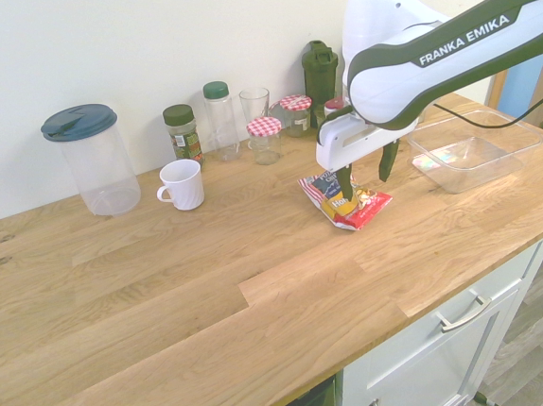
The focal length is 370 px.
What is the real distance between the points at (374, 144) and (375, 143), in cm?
0.2
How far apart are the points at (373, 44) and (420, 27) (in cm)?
6.5
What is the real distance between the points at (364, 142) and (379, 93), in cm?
20.4
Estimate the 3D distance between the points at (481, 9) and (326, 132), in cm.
27.9
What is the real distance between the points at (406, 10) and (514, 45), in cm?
17.8
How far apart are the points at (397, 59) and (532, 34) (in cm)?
11.7
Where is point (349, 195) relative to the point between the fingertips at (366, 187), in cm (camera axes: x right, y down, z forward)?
-3.7, 1.5, -3.2
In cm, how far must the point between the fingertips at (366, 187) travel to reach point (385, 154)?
7.2
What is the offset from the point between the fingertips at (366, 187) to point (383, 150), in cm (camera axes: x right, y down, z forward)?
2.6, -6.8, -2.5
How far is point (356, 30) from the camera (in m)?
0.490
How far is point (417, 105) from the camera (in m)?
0.394
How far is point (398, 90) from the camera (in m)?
0.393
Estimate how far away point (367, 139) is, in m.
0.605
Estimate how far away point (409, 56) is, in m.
0.373
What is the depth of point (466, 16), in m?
0.328
